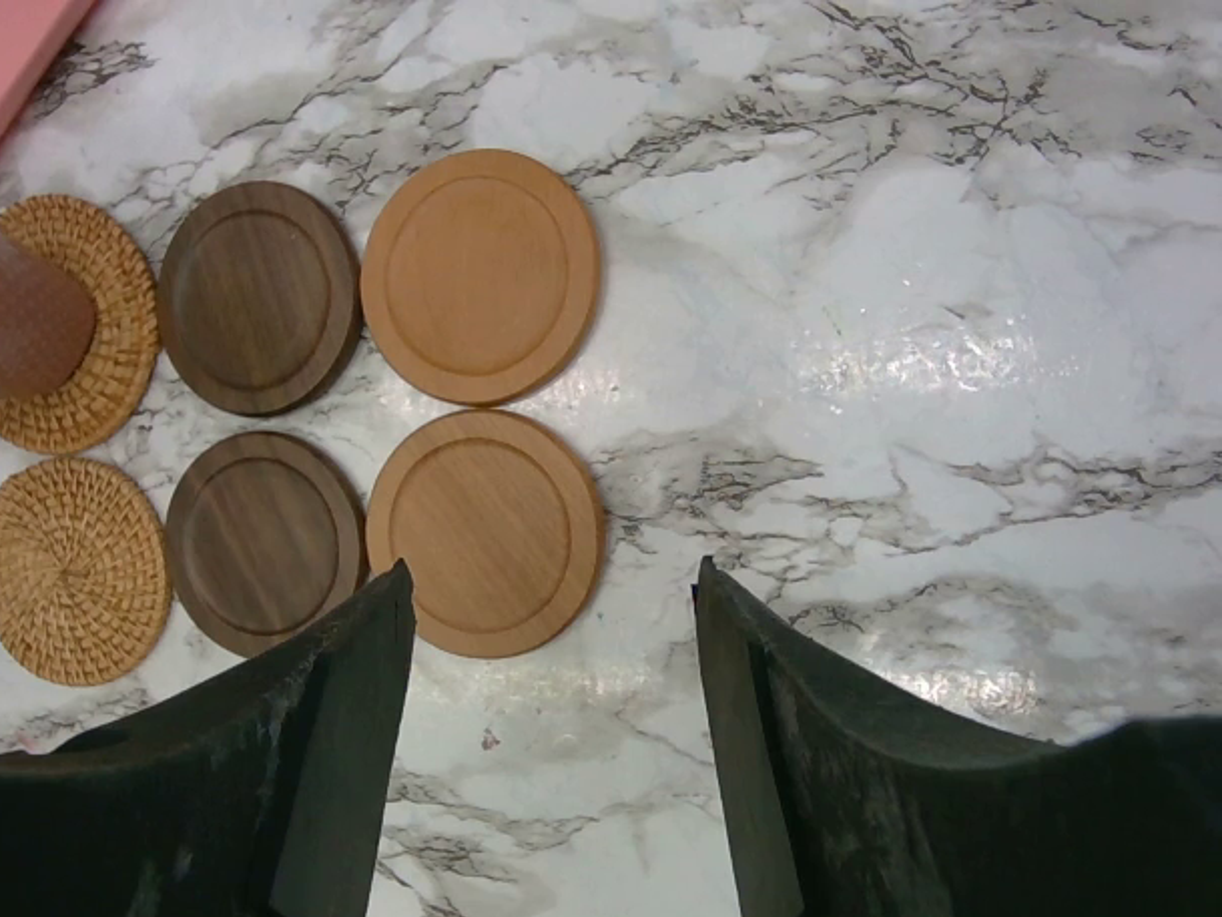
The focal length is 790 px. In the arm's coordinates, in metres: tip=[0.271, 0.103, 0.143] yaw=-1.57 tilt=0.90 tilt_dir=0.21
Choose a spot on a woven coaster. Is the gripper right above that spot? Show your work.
Woven coaster: pixel (73, 576)
Spot straight below the gripper: (660, 542)
Error right in the picture ~ -0.248 m
Error up in the picture ~ -0.017 m
Picture right, in the arm's axes = (cos(yaw), sin(yaw)) = (cos(-1.57), sin(-1.57)) = (0.001, -1.000)
Picture up, in the arm's axes = (-sin(yaw), cos(yaw)) = (1.000, 0.001)
Move = error right * picture right + error up * picture up = -0.248 * (0.001, -1.000) + (-0.017) * (1.000, 0.001) = (-0.017, 0.248) m
Goal = tip + move = (0.271, 0.103) + (-0.017, 0.248) = (0.254, 0.351) m
Length of the move = sqrt((-0.017)**2 + 0.248**2) = 0.249 m
Lined up (within 0.02 m)? 0.249 >= 0.02, so no
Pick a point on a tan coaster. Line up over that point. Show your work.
Tan coaster: pixel (484, 500)
Spot straight below the gripper: (660, 542)
Error right in the picture ~ -0.062 m
Error up in the picture ~ 0.015 m
Picture right, in the arm's axes = (cos(yaw), sin(yaw)) = (cos(-1.57), sin(-1.57)) = (0.001, -1.000)
Picture up, in the arm's axes = (-sin(yaw), cos(yaw)) = (1.000, 0.001)
Move = error right * picture right + error up * picture up = -0.062 * (0.001, -1.000) + 0.015 * (1.000, 0.001) = (0.015, 0.062) m
Goal = tip + move = (0.271, 0.103) + (0.015, 0.062) = (0.286, 0.165) m
Length of the move = sqrt(0.015**2 + 0.062**2) = 0.064 m
Lined up before moving (within 0.02 m)? 0.064 >= 0.02, so no
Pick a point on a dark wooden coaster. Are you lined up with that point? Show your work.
Dark wooden coaster: pixel (255, 295)
Spot straight below the gripper: (660, 542)
Error right in the picture ~ -0.154 m
Error up in the picture ~ 0.094 m
Picture right, in the arm's axes = (cos(yaw), sin(yaw)) = (cos(-1.57), sin(-1.57)) = (0.001, -1.000)
Picture up, in the arm's axes = (-sin(yaw), cos(yaw)) = (1.000, 0.001)
Move = error right * picture right + error up * picture up = -0.154 * (0.001, -1.000) + 0.094 * (1.000, 0.001) = (0.094, 0.154) m
Goal = tip + move = (0.271, 0.103) + (0.094, 0.154) = (0.365, 0.257) m
Length of the move = sqrt(0.094**2 + 0.154**2) = 0.180 m
Lined up (within 0.02 m)? 0.180 >= 0.02, so no
